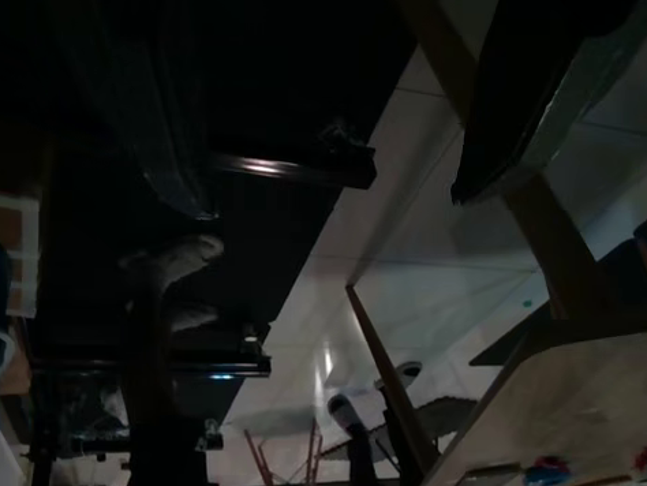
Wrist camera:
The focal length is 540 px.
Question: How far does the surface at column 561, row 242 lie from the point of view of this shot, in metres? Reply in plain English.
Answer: In this image, the depth of the surface at column 561, row 242 is roughly 0.547 metres.

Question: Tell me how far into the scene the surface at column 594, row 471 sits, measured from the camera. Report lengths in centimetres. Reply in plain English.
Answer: The surface at column 594, row 471 appears at a camera distance of 91.5 centimetres.

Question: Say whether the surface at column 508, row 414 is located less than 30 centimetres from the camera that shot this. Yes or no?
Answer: No.

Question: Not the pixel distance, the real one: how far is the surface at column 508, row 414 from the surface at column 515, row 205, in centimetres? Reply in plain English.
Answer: The distance from the surface at column 508, row 414 to the surface at column 515, row 205 is 21.3 centimetres.

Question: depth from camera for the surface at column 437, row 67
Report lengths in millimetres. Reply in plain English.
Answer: From where the picture was taken, the surface at column 437, row 67 is about 675 millimetres away.

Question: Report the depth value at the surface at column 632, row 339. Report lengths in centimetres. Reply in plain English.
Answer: From the viewpoint of this photo, the surface at column 632, row 339 is 42.8 centimetres away.

